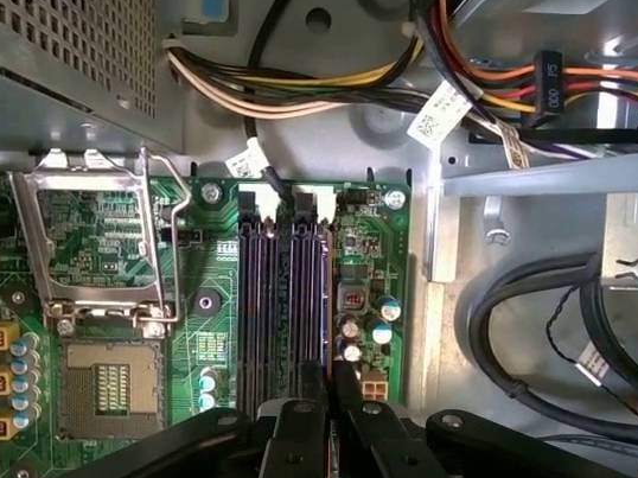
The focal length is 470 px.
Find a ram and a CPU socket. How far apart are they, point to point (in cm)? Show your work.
Ram: pixel (329, 300), depth: about 17.2 cm
CPU socket: pixel (104, 384), depth: about 18.8 cm
Difference in the image plane: about 9.6 cm
Depth difference = 18.8 - 17.2 = 1.6 cm
Straight-line distance = sqrt(difference in the image plane^2 + depth difference^2) = sqrt(9.6^2 + 1.6^2) = 9.7 cm
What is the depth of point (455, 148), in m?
0.187
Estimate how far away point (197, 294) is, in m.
0.186
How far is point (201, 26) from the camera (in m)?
0.185
